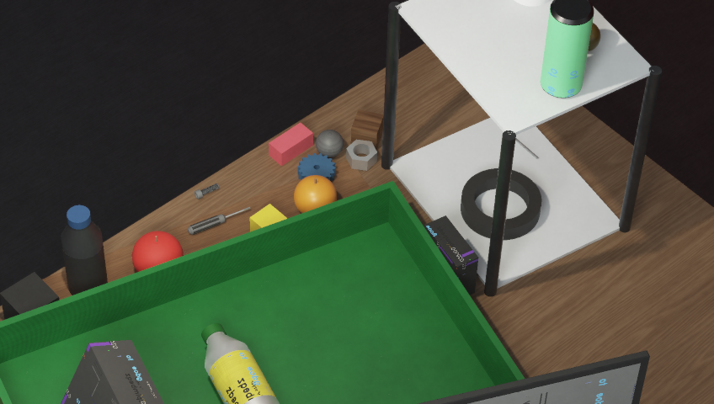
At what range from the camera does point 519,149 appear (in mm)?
2782

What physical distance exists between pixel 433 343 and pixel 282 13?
1445 millimetres

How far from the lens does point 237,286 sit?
2611mm

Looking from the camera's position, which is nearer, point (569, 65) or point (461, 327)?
point (569, 65)

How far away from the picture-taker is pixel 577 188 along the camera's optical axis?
2.736 metres

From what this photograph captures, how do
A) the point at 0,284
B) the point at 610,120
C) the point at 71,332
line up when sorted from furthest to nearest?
the point at 610,120 → the point at 0,284 → the point at 71,332

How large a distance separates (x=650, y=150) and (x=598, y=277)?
3.450ft

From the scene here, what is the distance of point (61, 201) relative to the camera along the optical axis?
3533 millimetres

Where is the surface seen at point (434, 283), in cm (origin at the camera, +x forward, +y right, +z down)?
(260.1, 10.3, 10.9)

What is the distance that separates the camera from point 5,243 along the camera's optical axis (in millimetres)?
3466

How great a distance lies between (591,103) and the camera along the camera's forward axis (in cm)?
372.4

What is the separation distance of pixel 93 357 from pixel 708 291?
851mm

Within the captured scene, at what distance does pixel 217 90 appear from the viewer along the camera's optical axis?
12.216 feet

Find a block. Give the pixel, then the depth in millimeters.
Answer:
[290,144], 2750 millimeters

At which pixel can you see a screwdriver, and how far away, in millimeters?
(210, 222), 2669 millimeters

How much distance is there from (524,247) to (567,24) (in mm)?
436

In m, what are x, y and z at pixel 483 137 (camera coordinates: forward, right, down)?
(2.795, 0.182, -0.093)

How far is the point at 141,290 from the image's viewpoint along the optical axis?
2547 mm

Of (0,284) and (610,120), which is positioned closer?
(0,284)
